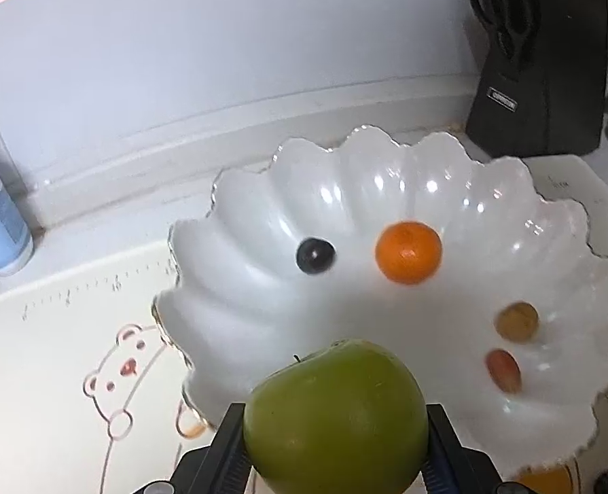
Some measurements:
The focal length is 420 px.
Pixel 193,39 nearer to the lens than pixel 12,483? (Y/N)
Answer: N
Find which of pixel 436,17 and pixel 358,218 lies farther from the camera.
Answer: pixel 436,17
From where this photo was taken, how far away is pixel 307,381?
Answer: 9.0 cm
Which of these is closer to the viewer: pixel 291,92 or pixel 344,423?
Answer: pixel 344,423
